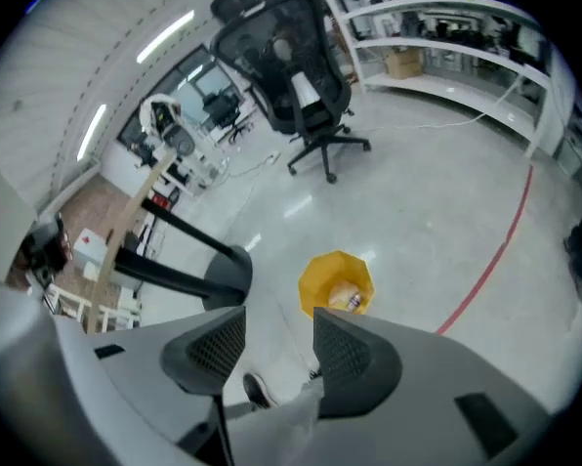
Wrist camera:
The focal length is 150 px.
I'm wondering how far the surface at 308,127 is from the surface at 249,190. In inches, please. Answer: Roughly 36.5 inches in a straight line.
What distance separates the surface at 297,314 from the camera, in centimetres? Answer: I'd say 71.2 centimetres.
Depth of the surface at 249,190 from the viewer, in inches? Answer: It's roughly 59.0 inches from the lens.
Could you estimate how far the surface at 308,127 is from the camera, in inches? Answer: Estimated at 30.4 inches.
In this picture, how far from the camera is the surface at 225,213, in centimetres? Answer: Looks like 154.0 centimetres.
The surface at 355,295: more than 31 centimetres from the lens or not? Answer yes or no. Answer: Yes.
